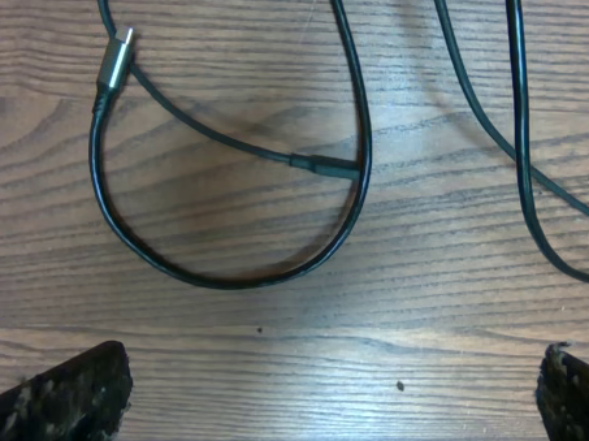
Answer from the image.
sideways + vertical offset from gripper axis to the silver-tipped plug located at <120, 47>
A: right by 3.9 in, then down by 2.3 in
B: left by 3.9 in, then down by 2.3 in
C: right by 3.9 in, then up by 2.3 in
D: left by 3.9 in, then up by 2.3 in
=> D
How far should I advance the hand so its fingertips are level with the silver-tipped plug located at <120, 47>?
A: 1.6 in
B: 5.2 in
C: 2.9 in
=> B
